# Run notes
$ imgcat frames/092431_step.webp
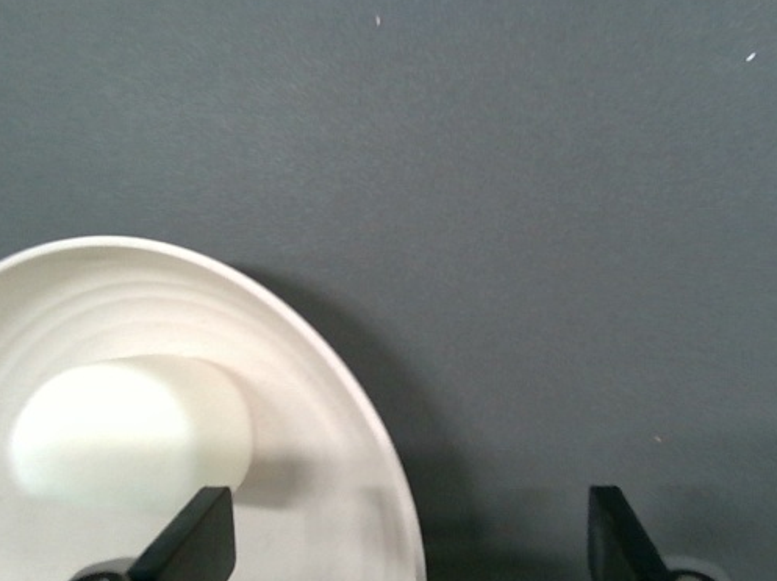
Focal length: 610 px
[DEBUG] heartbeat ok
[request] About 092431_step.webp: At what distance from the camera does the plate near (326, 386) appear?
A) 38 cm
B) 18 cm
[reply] B) 18 cm
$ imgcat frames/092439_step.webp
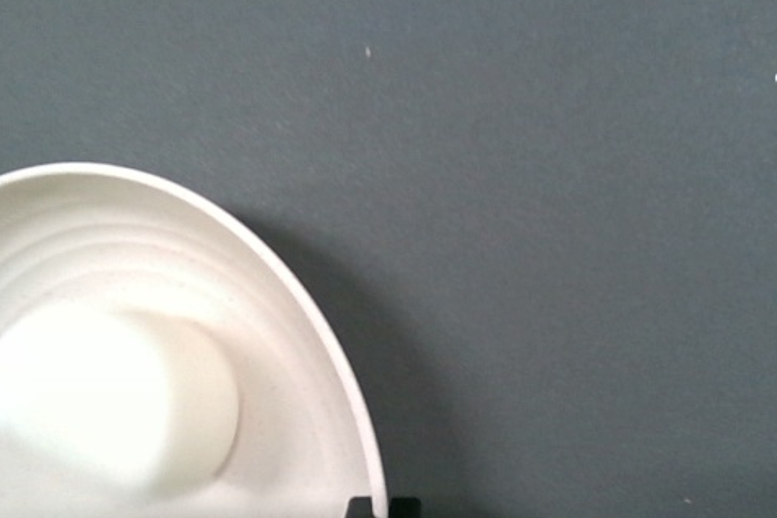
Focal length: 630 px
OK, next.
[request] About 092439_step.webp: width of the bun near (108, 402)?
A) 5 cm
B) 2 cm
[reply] A) 5 cm
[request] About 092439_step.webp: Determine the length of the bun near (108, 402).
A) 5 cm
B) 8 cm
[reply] B) 8 cm
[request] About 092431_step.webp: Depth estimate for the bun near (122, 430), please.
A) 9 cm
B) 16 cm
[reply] B) 16 cm
